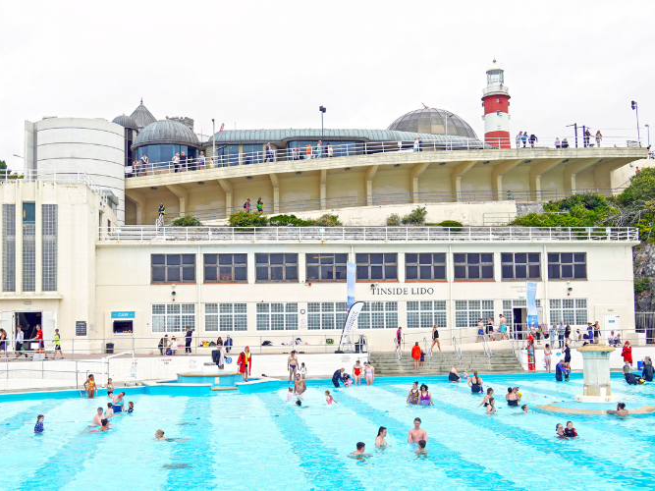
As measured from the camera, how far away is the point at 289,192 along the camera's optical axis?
2211 inches

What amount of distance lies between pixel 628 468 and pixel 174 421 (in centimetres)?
1268

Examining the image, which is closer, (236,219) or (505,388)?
(505,388)

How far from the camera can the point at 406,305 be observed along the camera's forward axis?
129ft

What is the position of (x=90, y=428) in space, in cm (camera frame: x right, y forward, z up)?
(-666, 2111, -515)

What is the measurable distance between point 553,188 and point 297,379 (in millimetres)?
38110

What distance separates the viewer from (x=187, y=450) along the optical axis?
742 inches

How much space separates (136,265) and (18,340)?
802 centimetres

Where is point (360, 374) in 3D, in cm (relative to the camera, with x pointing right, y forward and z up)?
(139, 3148, -538)

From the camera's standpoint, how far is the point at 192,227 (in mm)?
39951

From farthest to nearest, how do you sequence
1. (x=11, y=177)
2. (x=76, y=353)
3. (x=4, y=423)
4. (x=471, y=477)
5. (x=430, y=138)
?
1. (x=430, y=138)
2. (x=11, y=177)
3. (x=76, y=353)
4. (x=4, y=423)
5. (x=471, y=477)

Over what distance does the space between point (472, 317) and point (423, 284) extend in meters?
3.16

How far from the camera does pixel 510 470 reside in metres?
16.5

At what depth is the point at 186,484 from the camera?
622 inches

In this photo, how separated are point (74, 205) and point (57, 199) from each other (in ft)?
2.57

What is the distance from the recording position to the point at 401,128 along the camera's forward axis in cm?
7313

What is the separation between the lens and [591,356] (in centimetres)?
2422

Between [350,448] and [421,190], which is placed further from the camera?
[421,190]

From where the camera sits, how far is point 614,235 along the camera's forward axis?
43776 millimetres

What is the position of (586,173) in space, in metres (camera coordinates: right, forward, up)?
(20.12, 58.93, 5.61)

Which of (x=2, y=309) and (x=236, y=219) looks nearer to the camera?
(x=2, y=309)

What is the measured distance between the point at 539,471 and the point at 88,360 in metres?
19.1

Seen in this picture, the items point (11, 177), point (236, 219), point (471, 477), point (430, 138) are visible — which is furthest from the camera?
point (430, 138)
